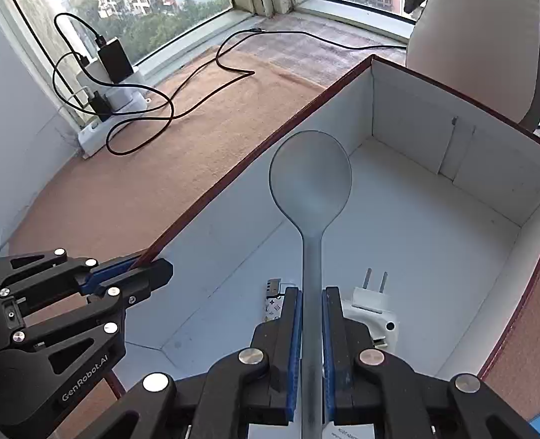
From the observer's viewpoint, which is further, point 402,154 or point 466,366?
point 402,154

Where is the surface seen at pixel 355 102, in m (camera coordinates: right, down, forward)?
(0.072, -0.102, 0.248)

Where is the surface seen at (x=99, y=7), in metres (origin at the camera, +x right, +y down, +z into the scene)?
(-0.306, -0.351, 0.373)

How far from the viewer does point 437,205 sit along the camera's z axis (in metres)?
0.253

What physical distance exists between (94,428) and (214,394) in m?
0.032

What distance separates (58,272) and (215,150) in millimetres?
237

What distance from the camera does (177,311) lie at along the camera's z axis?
23.6 cm

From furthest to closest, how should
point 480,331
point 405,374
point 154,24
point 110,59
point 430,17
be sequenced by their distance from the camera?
point 154,24, point 110,59, point 430,17, point 480,331, point 405,374

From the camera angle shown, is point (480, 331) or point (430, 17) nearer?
point (480, 331)

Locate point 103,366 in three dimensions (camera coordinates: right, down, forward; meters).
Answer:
(-0.080, 0.067, 0.118)

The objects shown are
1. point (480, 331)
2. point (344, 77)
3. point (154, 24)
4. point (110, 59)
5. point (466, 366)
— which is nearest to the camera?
point (466, 366)

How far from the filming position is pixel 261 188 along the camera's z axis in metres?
0.226

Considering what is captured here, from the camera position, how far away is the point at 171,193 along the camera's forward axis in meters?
0.337

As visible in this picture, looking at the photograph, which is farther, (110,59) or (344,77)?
(110,59)

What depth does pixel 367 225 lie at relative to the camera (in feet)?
0.859

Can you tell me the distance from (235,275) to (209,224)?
78 millimetres

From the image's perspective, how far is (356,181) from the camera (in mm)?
285

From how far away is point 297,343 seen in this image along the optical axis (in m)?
0.088

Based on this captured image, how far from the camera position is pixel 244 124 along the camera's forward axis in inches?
14.37

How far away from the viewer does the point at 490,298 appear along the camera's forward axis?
187 mm

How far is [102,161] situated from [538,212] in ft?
1.712

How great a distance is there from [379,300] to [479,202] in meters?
0.151

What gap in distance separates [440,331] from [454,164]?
14.9 cm
